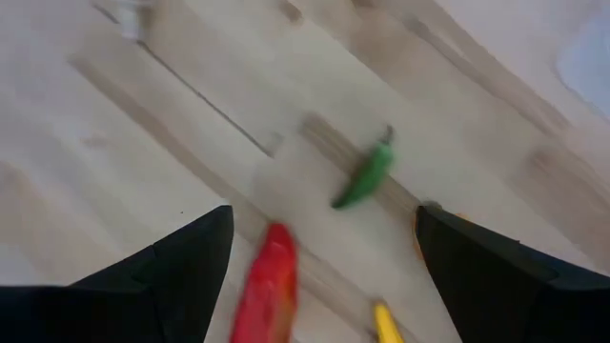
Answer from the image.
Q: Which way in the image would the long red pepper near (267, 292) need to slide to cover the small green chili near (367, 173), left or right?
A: right
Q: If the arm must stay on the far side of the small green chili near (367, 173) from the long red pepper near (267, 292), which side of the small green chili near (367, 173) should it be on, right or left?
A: right
